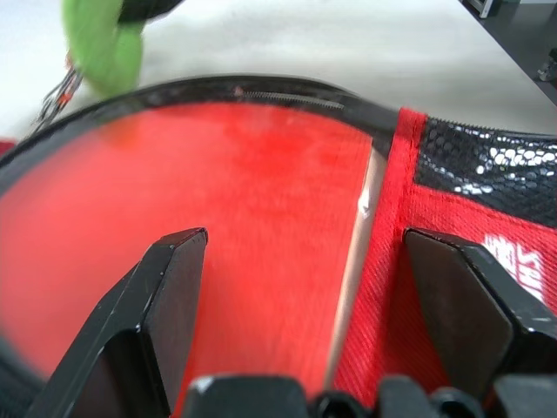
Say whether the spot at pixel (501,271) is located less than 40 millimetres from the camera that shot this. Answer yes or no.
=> No
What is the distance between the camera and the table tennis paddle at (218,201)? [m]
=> 0.132
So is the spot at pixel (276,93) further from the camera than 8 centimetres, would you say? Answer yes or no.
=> Yes
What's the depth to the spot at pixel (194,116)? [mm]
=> 174
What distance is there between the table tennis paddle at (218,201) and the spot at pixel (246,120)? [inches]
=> 2.1
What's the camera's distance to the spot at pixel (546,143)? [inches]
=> 4.8
